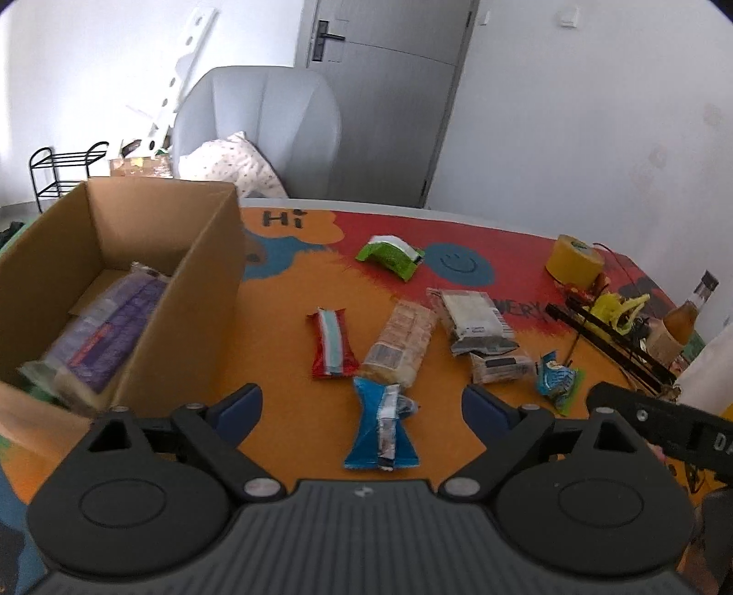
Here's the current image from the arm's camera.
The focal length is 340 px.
Question: If the arm drove the camera straight at either of the green packet at x=389, y=254 or the blue packet at x=382, y=427 at the same speed, which would leave less time to stop before impact?
Answer: the blue packet

Question: If you faced the camera, which of your ears, left or right, would be nearer to the cardboard box at x=197, y=293?
Answer: right

